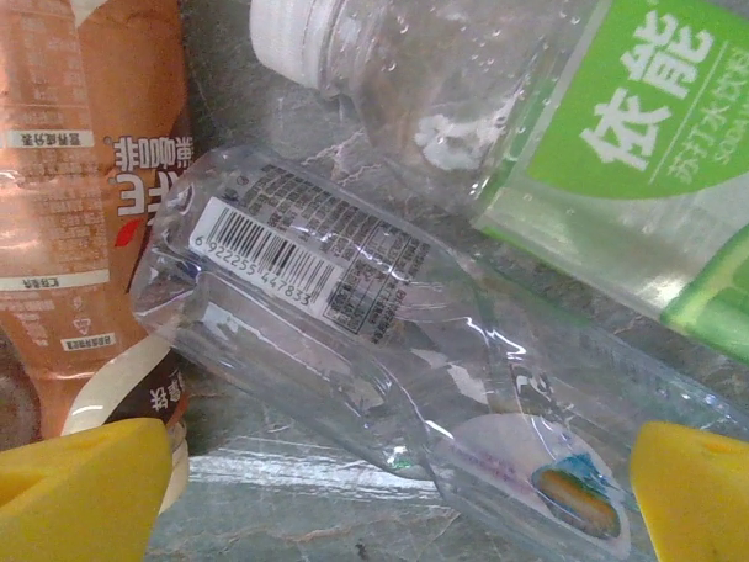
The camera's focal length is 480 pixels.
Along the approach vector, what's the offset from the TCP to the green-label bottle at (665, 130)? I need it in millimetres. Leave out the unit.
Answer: 13
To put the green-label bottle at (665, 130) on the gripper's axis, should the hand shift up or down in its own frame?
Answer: up
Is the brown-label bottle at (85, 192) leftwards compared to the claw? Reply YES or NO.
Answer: YES
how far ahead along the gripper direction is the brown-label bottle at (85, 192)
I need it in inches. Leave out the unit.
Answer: 1.2
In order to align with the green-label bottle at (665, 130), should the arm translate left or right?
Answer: right
